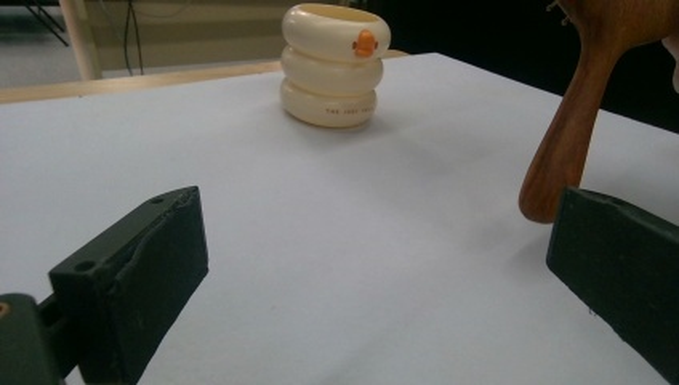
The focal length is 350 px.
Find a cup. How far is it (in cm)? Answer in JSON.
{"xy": [337, 63], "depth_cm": 31.4}
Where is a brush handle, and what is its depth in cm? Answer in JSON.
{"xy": [569, 137], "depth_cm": 19.0}
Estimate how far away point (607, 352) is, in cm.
18.1
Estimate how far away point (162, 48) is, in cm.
139.0
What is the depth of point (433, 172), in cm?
30.9
